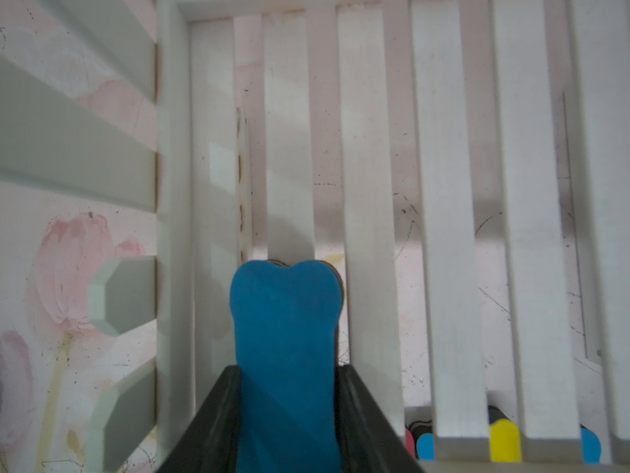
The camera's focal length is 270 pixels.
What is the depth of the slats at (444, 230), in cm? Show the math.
Actual span: about 1.9 cm
Edges: (423, 232), (474, 229)
Apparent span = sqrt((474 - 423)^2 + (232 - 229)^2) = 51 px
Depth = focal length * actual span / apparent span = 270 * 1.9 / 51 = 10.1 cm
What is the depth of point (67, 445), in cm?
24.8
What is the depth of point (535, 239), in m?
0.099
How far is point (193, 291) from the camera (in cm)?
10.9
